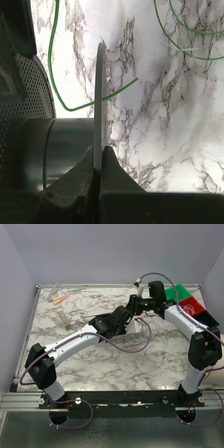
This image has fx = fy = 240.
So how far away from us is the surface at x=17, y=79 in this picture? I need it in meters. Return JSON.
Answer:
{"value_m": 0.109}
Is the surface at x=151, y=183 in front of the surface at x=139, y=74, as seen from the camera? Return JSON.
Answer:
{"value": false}
Q: distance between the surface at x=94, y=161 and the surface at x=51, y=22? I need it in meters. Return JSON.
Answer:
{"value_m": 0.328}
What distance separates the surface at x=196, y=117 from the camera? I need it in meters. Return JSON.
Answer:
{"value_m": 0.286}
What's the camera depth reading for the surface at x=171, y=37? I need it in meters. Return JSON.
Answer:
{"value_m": 0.274}
what depth is the surface at x=51, y=22 at
I need it in meters. Return JSON.
Answer:
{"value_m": 0.379}
How far from the surface at x=139, y=74 is the surface at x=151, y=183? I need it in meters. Return JSON.
Answer:
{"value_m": 0.171}
Say the depth of the surface at x=94, y=161. I need it in meters. Return JSON.
Answer:
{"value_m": 0.110}
